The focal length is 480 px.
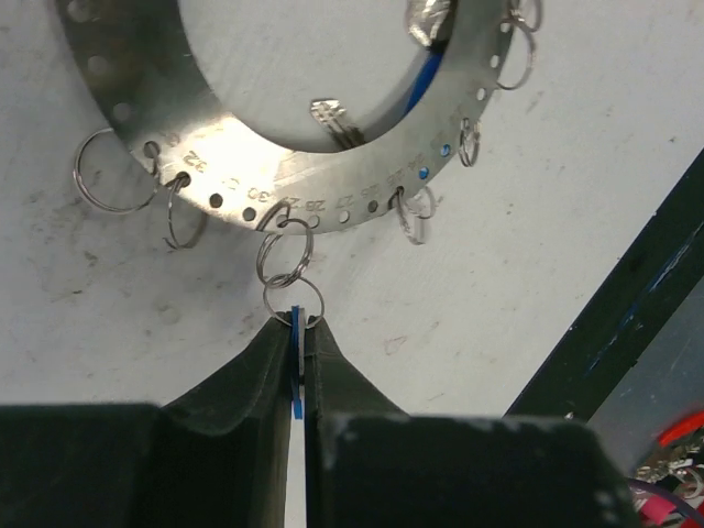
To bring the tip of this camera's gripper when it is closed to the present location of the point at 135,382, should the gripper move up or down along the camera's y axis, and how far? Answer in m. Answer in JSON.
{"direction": "down", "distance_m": 0.023}

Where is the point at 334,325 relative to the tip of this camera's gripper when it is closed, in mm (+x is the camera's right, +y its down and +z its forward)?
(9, 7, 53)

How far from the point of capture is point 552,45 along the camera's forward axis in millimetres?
192

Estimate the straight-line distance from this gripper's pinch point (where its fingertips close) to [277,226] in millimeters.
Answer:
32

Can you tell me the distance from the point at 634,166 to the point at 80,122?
0.268 m

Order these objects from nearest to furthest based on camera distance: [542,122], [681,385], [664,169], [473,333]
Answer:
[542,122] < [473,333] < [664,169] < [681,385]

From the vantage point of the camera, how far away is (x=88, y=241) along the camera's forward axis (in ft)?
0.428

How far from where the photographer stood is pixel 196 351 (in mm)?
169

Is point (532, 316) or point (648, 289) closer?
point (532, 316)

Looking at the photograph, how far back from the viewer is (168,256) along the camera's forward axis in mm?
146

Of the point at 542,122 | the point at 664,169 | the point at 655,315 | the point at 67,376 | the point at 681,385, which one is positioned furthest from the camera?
the point at 681,385

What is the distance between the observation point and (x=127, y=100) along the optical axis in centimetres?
11.5

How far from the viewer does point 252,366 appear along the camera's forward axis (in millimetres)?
96

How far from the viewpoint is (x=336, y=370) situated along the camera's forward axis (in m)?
0.097

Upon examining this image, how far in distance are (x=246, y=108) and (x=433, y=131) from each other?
67 mm

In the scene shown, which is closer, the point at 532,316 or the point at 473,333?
the point at 473,333

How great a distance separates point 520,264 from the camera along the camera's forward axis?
25.4 centimetres

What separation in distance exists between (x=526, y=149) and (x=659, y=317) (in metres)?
0.260

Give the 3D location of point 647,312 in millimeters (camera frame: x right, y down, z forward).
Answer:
(221, 37, 371)

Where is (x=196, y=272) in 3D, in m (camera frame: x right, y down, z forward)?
(-0.052, 0.003, 0.154)

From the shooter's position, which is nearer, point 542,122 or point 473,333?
point 542,122

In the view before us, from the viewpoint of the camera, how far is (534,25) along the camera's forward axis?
0.182 metres

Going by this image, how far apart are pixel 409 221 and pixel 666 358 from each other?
0.378 meters

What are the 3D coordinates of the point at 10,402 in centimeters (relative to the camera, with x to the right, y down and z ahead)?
(-10.7, 4.3, 14.0)

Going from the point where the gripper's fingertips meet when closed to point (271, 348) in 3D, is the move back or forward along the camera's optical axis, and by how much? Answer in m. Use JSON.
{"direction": "back", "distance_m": 0.039}

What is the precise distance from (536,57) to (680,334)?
358mm

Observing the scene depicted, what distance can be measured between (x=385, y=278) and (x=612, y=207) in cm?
15.3
